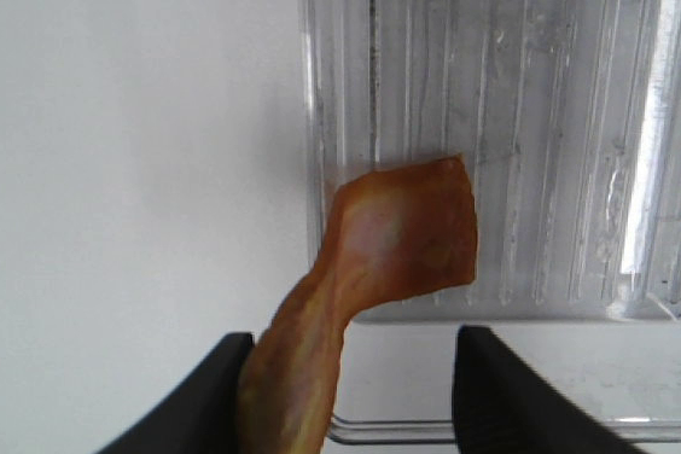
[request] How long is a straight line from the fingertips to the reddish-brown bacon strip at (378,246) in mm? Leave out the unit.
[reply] 69
